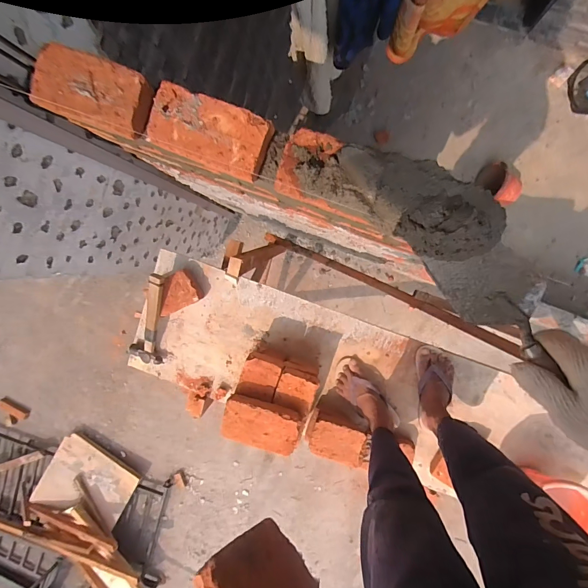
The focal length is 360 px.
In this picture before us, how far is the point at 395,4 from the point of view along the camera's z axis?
80.5 cm

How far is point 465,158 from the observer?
208.4 cm

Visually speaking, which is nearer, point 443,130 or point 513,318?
point 513,318

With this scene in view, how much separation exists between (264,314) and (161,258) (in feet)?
1.194

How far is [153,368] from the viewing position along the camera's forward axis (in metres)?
1.137

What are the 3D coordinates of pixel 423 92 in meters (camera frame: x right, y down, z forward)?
(0.736, -1.143, 2.025)

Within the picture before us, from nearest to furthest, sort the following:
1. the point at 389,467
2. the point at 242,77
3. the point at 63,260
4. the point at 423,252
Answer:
the point at 423,252 < the point at 389,467 < the point at 63,260 < the point at 242,77

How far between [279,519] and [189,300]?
2124 millimetres

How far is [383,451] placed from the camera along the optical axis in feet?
2.878

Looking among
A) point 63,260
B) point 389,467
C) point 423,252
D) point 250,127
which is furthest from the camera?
point 63,260

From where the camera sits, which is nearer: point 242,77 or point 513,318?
point 513,318

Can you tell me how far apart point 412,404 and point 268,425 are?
17.48 inches

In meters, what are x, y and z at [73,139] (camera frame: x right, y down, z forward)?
(-0.559, -0.392, 0.906)

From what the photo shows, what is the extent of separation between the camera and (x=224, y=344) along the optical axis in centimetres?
111.9

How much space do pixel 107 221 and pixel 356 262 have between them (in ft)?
4.779

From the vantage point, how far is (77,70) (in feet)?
1.969

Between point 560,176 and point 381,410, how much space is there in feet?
6.242

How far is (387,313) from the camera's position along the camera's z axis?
7.401 feet

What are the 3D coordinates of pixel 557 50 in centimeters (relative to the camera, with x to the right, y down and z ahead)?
(142.9, -131.8, 193.5)

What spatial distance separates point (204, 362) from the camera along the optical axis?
3.704ft

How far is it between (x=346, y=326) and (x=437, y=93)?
170.0 centimetres

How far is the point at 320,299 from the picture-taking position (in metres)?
2.292

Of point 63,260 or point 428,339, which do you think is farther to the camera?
point 428,339
